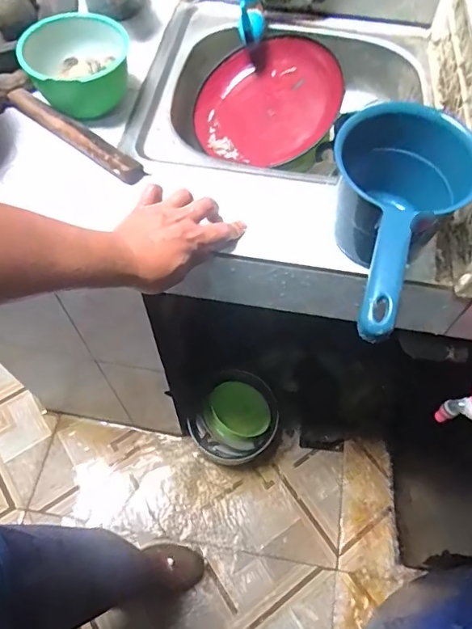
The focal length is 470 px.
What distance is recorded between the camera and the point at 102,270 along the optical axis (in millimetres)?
420

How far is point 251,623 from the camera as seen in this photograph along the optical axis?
3.696 feet

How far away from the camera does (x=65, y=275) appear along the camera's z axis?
0.389 metres

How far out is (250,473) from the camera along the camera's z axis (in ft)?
4.244

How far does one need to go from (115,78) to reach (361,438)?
1105 millimetres

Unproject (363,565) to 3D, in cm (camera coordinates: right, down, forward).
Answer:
(32.2, 63.4, 119.7)

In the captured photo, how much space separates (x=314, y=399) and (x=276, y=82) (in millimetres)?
888

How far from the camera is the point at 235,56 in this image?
0.722 meters

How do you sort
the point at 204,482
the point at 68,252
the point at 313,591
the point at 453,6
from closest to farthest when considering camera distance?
the point at 68,252
the point at 453,6
the point at 313,591
the point at 204,482

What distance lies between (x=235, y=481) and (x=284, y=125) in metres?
0.940

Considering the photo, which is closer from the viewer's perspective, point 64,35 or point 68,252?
point 68,252

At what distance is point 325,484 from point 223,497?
0.280m

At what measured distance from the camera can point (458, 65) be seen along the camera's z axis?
626mm

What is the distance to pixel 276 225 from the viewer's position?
63.1cm

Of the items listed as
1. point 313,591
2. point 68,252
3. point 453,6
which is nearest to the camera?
point 68,252

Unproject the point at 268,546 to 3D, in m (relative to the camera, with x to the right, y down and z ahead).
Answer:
(0.084, 0.596, 1.215)

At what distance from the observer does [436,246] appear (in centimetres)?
53.8

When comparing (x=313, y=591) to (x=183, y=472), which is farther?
(x=183, y=472)

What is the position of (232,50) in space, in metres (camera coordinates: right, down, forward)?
(-0.006, -0.404, 0.726)

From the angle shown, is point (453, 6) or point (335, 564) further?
point (335, 564)

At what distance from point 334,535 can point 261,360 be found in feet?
1.634

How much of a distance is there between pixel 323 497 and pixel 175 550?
41.1cm

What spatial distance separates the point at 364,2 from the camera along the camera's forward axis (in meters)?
0.725
